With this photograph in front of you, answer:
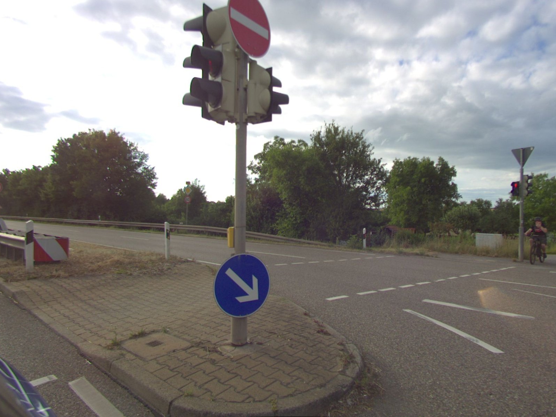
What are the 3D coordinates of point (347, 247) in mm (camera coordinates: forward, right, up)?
(16524, 3357, -1848)

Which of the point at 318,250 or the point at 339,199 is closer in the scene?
the point at 318,250

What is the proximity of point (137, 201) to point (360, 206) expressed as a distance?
3492 centimetres

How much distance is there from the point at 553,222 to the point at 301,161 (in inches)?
2023

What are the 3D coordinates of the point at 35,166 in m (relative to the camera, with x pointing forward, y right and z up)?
(62.87, -42.72, 7.17)

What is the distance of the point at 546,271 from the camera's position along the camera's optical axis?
1079 centimetres

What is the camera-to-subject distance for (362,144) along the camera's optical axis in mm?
20917

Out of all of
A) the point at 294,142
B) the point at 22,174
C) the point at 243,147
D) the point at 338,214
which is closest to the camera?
the point at 243,147

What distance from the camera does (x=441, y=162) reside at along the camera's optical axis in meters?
53.2

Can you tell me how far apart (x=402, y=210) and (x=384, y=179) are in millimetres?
32711

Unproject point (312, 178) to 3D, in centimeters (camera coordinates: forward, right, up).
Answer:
(2021, 203, 172)

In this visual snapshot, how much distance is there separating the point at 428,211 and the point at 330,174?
3858cm

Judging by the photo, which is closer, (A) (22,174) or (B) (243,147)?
(B) (243,147)

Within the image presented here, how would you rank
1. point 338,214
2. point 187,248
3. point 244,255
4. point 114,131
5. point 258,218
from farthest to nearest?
point 114,131, point 258,218, point 338,214, point 187,248, point 244,255

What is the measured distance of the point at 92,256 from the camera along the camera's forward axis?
10580mm

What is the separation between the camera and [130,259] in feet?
32.2

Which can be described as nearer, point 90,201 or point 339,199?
point 339,199

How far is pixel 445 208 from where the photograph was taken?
60739 mm

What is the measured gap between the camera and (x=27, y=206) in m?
71.2

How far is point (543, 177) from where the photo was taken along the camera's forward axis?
53.0 metres

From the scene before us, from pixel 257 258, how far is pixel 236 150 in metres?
9.57

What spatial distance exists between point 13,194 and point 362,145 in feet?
253

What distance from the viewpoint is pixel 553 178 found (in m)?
51.2
